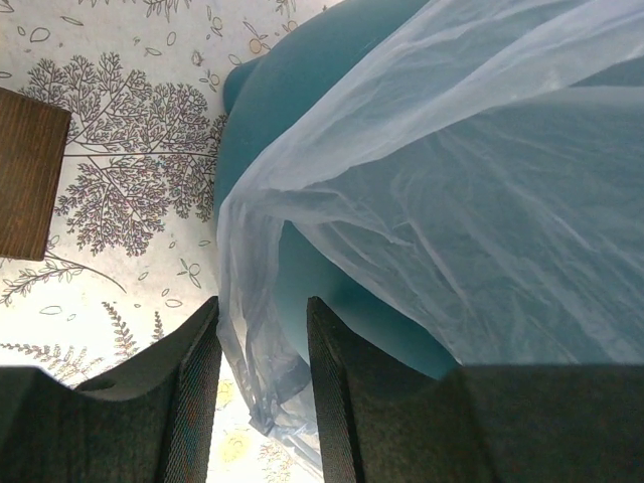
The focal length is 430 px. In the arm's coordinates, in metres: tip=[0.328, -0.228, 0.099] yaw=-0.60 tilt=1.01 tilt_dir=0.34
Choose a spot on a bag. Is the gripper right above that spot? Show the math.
Bag: at (485, 168)
Spot straight below the gripper: (262, 299)
Gap right in the image ≈ 0.019 m
Gap up in the image ≈ 0.043 m
Image right, in the arm's axes = (cos(yaw), sin(yaw)) = (cos(-0.60), sin(-0.60)) = (0.825, -0.565)
Image up, in the arm's axes = (-sin(yaw), cos(yaw)) = (0.565, 0.825)
Move = gap right × image right + gap up × image up = 0.019 × (0.825, -0.565) + 0.043 × (0.565, 0.825) = (0.040, 0.025) m
Target = tip + move = (0.328, -0.228) + (0.040, 0.025) = (0.368, -0.203) m
Distance to move = √(0.040² + 0.025²) = 0.047 m
Lined up (within 0.02 m)? 0.047 ≥ 0.02, so no
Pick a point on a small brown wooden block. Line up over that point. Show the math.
Small brown wooden block: at (20, 128)
Spot straight below the gripper: (262, 299)
Gap right in the image ≈ -0.055 m
Gap up in the image ≈ 0.059 m
Image right, in the arm's axes = (cos(yaw), sin(yaw)) = (cos(-0.60), sin(-0.60)) = (0.825, -0.565)
Image up, in the arm's axes = (-sin(yaw), cos(yaw)) = (0.565, 0.825)
Move = gap right × image right + gap up × image up = -0.055 × (0.825, -0.565) + 0.059 × (0.565, 0.825) = (-0.012, 0.080) m
Target = tip + move = (0.328, -0.228) + (-0.012, 0.080) = (0.316, -0.148) m
Distance to move = √((-0.012)² + 0.080²) = 0.081 m
Lined up already (within 0.02 m)? 0.081 ≥ 0.02, so no
